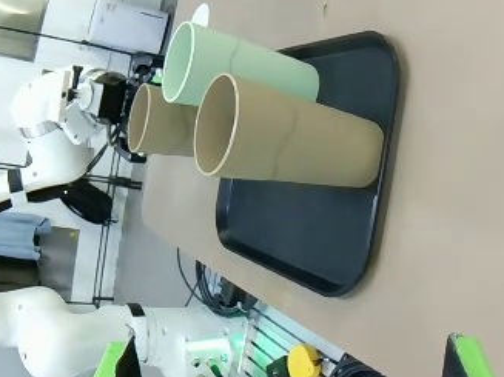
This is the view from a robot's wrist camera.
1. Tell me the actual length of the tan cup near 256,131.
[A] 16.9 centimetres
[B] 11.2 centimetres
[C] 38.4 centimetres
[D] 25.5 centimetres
[A]
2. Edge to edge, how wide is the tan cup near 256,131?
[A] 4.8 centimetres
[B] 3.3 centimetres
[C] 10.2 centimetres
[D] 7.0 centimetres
[D]
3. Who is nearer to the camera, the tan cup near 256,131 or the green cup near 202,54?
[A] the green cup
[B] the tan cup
[B]
